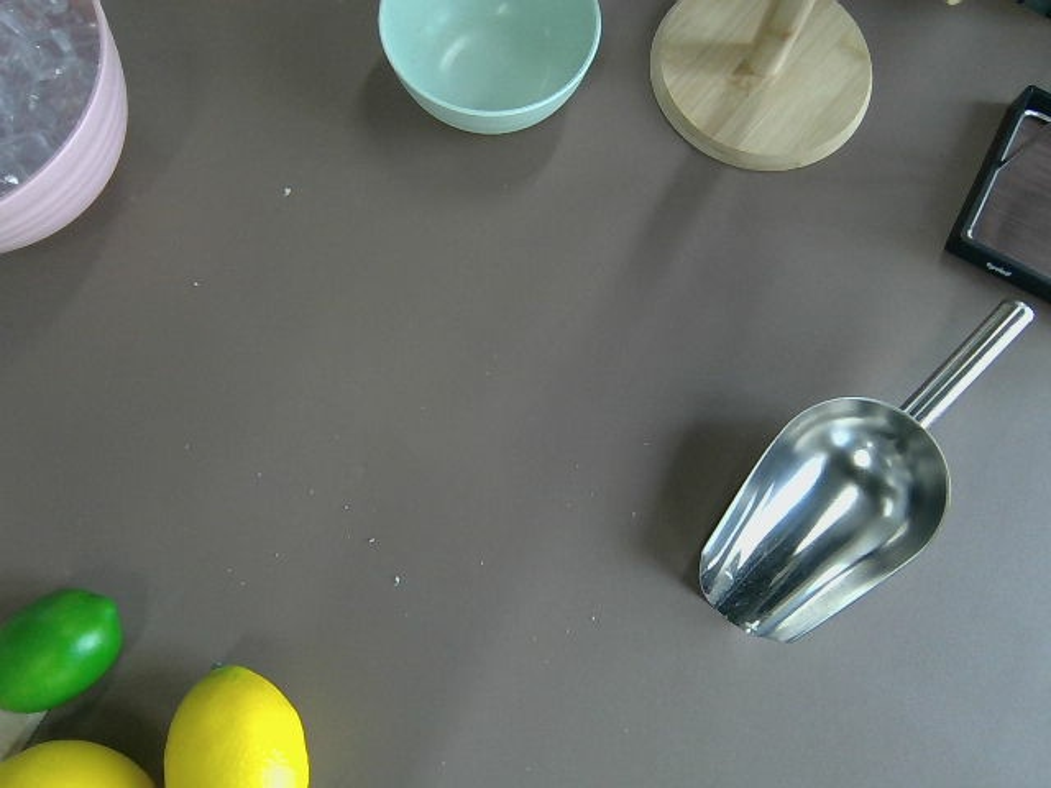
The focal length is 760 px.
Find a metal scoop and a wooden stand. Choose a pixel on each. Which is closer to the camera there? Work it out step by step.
Metal scoop: at (844, 496), depth ≈ 43.1 cm
Wooden stand: at (761, 81), depth ≈ 50.6 cm
Depths: 43.1 < 50.6
Closer: metal scoop
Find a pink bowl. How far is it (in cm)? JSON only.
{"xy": [68, 184], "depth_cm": 40.8}
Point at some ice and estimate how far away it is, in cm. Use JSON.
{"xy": [50, 36], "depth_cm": 43.9}
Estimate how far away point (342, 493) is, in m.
0.444
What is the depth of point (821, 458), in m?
0.433
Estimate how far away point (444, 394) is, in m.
0.460
